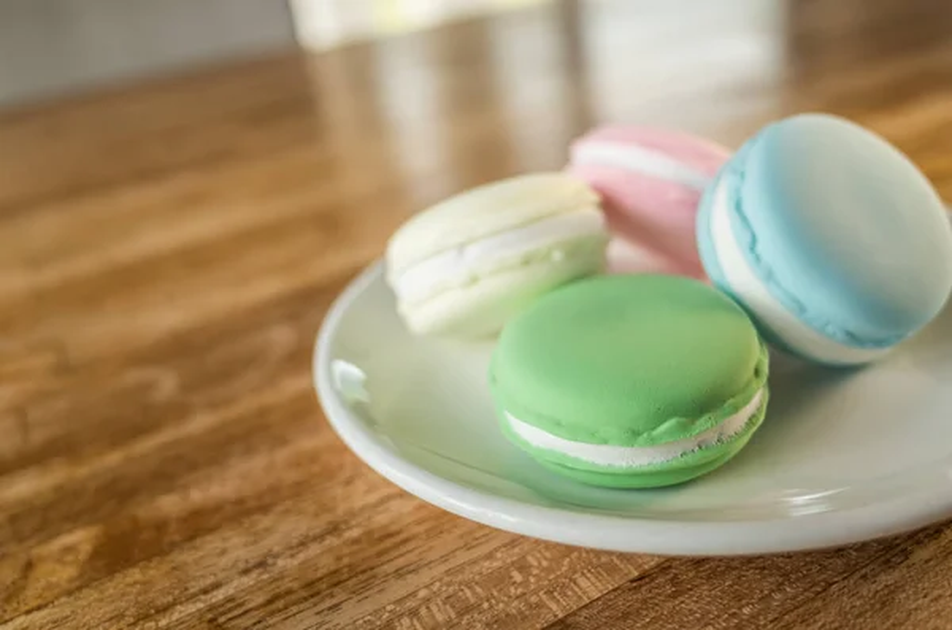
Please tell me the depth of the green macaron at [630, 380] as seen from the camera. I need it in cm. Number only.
22.2
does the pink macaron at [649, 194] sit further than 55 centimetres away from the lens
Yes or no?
no
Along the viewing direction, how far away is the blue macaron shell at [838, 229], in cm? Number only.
23.8
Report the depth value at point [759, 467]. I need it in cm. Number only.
22.6
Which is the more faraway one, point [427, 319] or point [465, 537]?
point [427, 319]
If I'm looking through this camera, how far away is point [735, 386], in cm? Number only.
22.3
